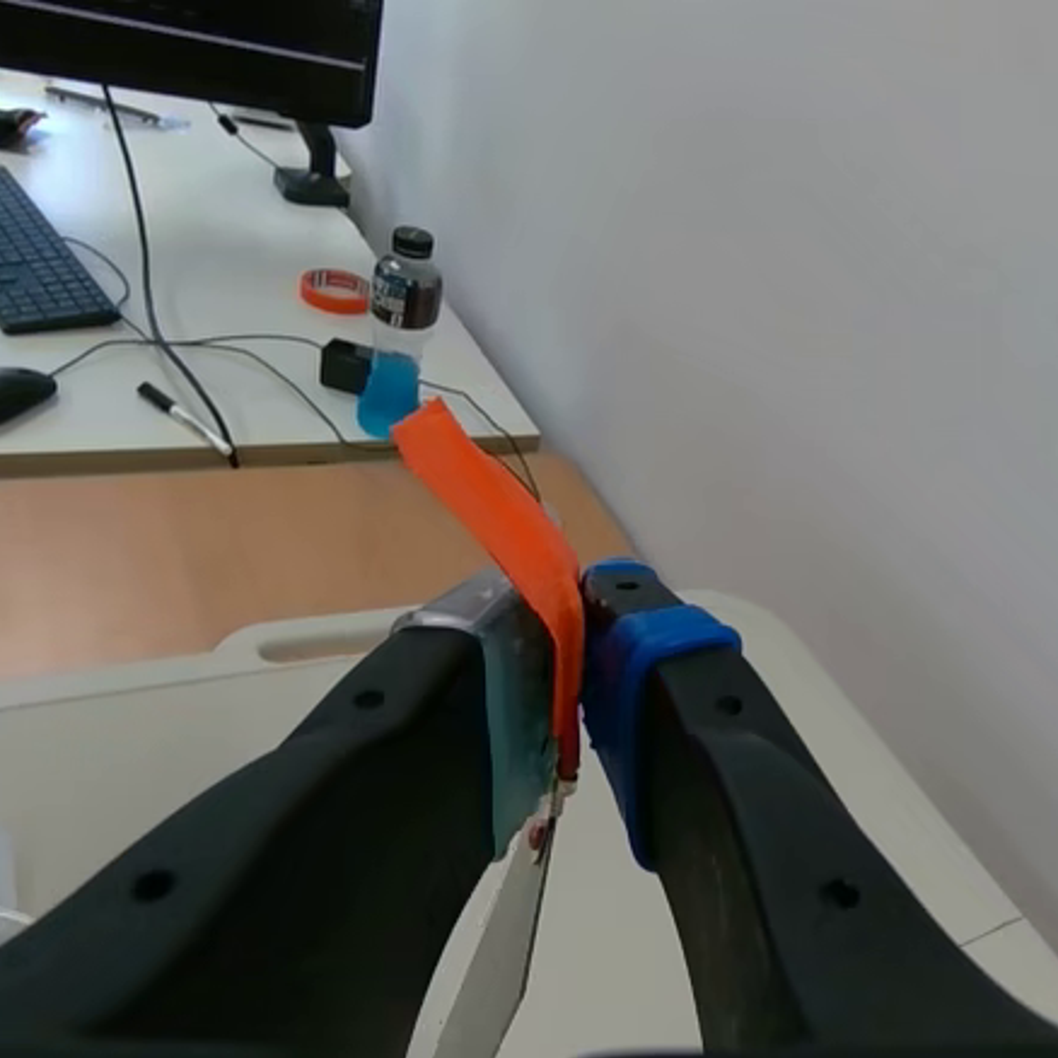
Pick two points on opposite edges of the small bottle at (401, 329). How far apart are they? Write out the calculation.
Physical size ≈ 21.2 cm
Edge pixels: (391, 427), (413, 228)
Size in the image = √((413 − 391)² + (427 − 228)²) = 200 px
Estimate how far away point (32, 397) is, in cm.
88.0
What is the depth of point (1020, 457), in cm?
62.3
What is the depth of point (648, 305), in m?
0.950
